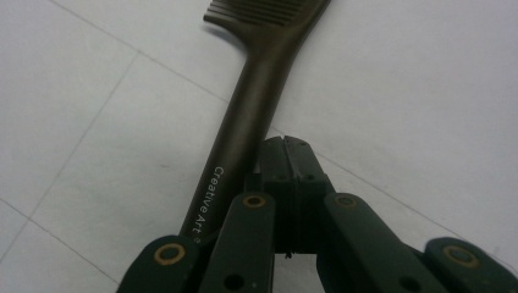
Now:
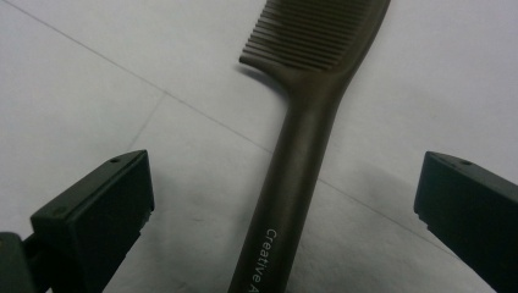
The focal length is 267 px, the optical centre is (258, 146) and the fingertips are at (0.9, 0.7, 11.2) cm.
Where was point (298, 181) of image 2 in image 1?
[247, 124]
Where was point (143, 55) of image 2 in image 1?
[120, 18]
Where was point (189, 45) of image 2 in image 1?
[161, 7]
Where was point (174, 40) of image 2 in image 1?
[147, 3]
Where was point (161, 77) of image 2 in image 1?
[136, 37]
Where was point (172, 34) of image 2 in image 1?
out of view
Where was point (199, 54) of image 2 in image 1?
[170, 15]
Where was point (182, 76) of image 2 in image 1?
[154, 36]
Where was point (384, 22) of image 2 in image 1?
out of view
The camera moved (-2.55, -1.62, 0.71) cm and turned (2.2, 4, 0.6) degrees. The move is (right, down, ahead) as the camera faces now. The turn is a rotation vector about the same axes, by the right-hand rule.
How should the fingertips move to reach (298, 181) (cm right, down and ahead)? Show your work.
In image 1: (247, 124)
Lens distortion: small
Without the rotation = (247, 124) rotated by (-2.2, -4, -0.6) degrees = (228, 134)
Shift in x = 228 - 298 = -70 px
Pixels from centre = 228 - 258 = -30 px
Depth = (focal length × move right - pixels from centre × move ahead) / shift = (267 × (-2.55) - (-30) × 0.71) / (-70) = (-680.85 - (-21.3)) / (-70) = -659.55 / (-70) = 9.4 cm
Right of the camera = (x - centre x) × depth / focal length = (298 - 258) × 9.4 / 267 = 1.4 cm
Down from the camera = (y - centre y) × depth / focal length = (181 - 146) × 9.4 / 267 = 1.2 cm
Offset = (right, down, depth) - fingertips = (1.4, 1.2, 9.4) - (0.9, 0.7, 11.2) = (0.5, 0.5, -1.8) cm
Between the fingers? yes
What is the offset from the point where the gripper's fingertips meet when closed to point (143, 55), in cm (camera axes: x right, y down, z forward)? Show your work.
In image 1: (120, 18)
Lens distortion: small
Without the rotation = (120, 18) rotated by (-2.2, -4, -0.6) degrees = (97, 27)
Shift in x = 97 - 143 = -46 px
Pixels from centre = 97 - 258 = -161 px
Depth = (focal length × move right - pixels from centre × move ahead) / shift = (267 × (-2.55) - (-161) × 0.71) / (-46) = (-680.85 - (-114.31)) / (-46) = -566.54 / (-46) = 12.3 cm
Right of the camera = (x - centre x) × depth / focal length = (143 - 258) × 12.3 / 267 = -5.3 cm
Down from the camera = (y - centre y) × depth / focal length = (55 - 146) × 12.3 / 267 = -4.2 cm
Offset = (right, down, depth) - fingertips = (-5.3, -4.2, 12.3) - (0.9, 0.7, 11.2) = (-6.2, -4.9, 1.1) cm
Between the fingers? no
